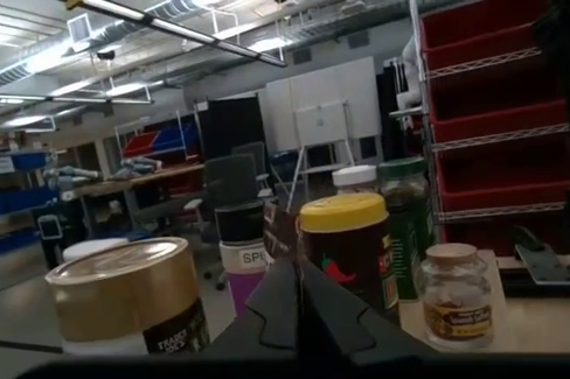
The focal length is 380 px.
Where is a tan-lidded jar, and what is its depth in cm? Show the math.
Location: (126, 295)
Edge pixels: (59, 319), (198, 289)
Size in pixels = sqrt((198 - 59)^2 + (319 - 289)^2) = 142 px
Physical size: about 5.3 cm
Distance from the camera = focal length * physical size / size in pixels = 380 * 5.3 / 142 = 14.2 cm
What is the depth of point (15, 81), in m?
5.252
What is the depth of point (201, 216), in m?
3.575
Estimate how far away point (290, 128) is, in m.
5.362
